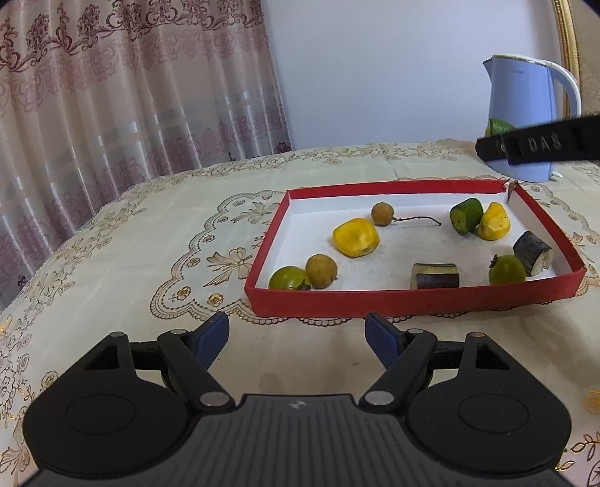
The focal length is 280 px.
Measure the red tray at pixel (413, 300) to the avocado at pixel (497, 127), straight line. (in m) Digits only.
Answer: 0.147
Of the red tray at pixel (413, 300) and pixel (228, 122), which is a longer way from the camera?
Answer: pixel (228, 122)
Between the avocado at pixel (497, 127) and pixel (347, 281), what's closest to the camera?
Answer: avocado at pixel (497, 127)
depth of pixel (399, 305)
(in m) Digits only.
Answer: 0.197
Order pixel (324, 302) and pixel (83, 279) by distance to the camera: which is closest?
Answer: pixel (324, 302)
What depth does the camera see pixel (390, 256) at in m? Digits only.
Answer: 0.269
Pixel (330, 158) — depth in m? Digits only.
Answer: 0.548
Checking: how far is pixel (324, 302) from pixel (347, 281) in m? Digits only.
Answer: 0.050
